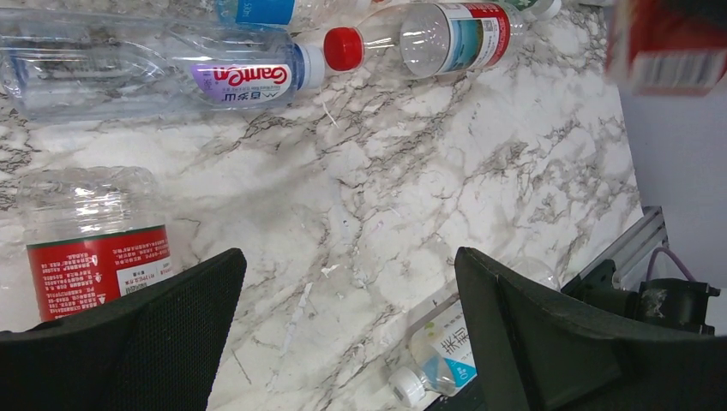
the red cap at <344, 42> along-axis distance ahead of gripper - 20cm
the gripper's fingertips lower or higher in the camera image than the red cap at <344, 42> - lower
